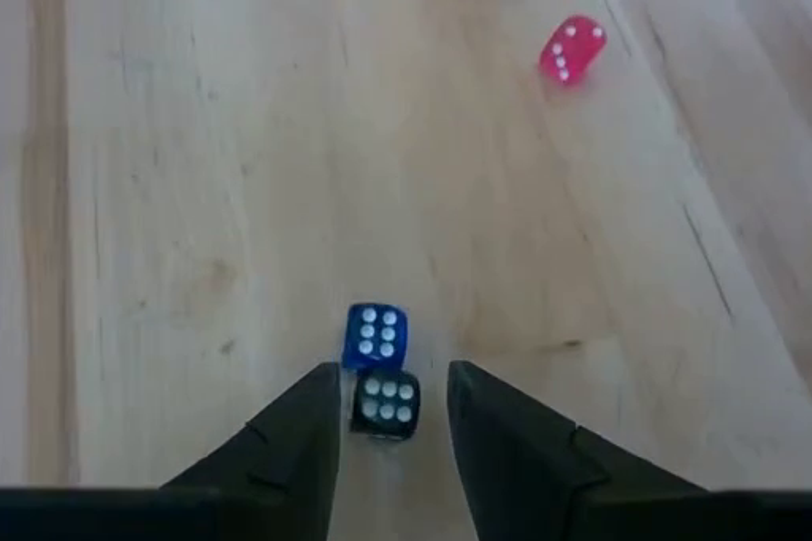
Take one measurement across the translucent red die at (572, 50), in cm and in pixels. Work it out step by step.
Real span ≈ 1.5 cm
Endpoints: (550, 36), (592, 63)
Apparent span = √((592 − 550)² + (63 − 36)²) = 50 px
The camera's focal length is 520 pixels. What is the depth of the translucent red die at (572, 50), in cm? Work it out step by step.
Distance = focal length × real span ÷ apparent span = 520 × 1.5 ÷ 50 = 15.6 cm
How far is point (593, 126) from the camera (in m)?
0.154
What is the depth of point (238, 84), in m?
0.146
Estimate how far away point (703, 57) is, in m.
0.168
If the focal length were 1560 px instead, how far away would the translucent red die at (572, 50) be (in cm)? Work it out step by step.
Distance = focal length × real span ÷ apparent span = 1560 × 1.5 ÷ 50 = 46.8 cm
